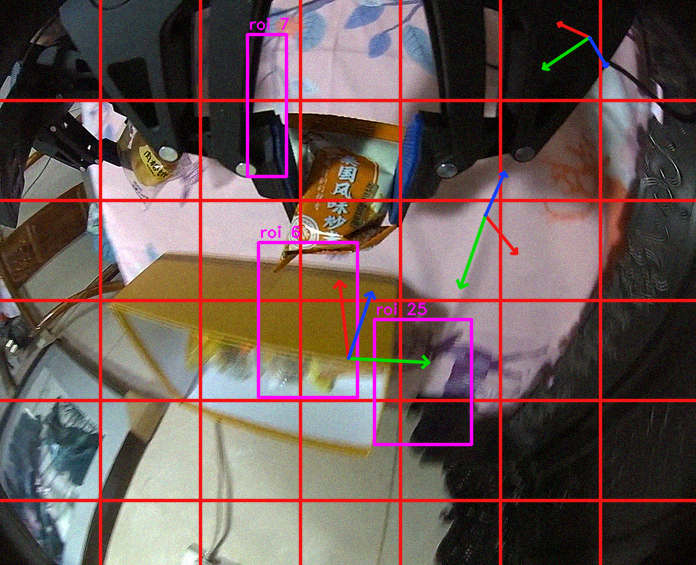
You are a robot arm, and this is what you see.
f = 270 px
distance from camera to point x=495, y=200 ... 20 centimetres
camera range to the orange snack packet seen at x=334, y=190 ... 10 centimetres
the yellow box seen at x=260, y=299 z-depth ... 24 centimetres
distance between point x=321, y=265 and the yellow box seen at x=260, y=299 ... 8 centimetres
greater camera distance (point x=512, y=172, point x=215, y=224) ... point x=215, y=224
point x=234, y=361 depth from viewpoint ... 36 centimetres
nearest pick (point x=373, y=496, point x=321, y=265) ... point x=321, y=265
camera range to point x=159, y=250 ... 32 centimetres
